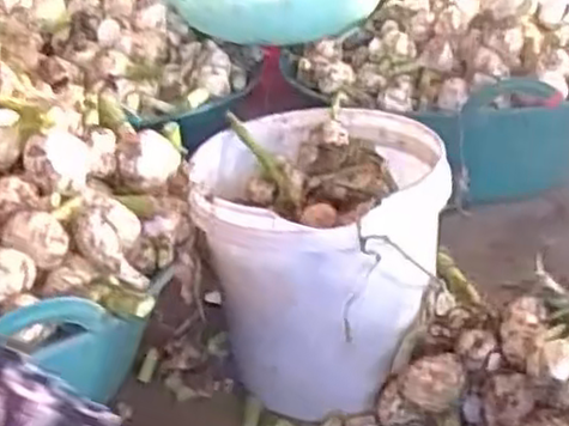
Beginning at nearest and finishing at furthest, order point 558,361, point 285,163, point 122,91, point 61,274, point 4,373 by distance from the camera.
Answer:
1. point 4,373
2. point 558,361
3. point 61,274
4. point 285,163
5. point 122,91

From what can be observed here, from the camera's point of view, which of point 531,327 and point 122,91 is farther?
point 122,91

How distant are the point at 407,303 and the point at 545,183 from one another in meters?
0.431

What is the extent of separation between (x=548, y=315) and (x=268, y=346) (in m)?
0.277

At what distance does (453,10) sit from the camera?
1.159m

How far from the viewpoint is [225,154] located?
90.3cm

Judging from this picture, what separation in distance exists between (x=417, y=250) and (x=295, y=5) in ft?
1.585

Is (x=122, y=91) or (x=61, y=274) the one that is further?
(x=122, y=91)

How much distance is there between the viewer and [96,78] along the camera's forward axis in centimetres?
113.0

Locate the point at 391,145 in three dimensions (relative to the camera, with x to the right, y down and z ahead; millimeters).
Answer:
(115, -73, 904)

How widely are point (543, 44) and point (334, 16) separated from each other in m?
0.291

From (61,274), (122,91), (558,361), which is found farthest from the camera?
(122,91)

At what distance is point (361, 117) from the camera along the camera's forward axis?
2.963 ft

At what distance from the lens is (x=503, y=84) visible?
3.467ft

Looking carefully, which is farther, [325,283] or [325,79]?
[325,79]

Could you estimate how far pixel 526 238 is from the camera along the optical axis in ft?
3.589

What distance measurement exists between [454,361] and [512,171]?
0.466m

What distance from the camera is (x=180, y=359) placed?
935 mm

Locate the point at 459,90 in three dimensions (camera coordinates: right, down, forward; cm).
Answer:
(22.7, -16.0, 108.8)

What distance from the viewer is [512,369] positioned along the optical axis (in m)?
0.714

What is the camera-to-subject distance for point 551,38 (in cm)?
116.9

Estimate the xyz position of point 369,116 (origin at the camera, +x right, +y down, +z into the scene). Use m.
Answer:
(0.091, -0.103, 0.895)

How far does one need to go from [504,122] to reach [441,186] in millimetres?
357
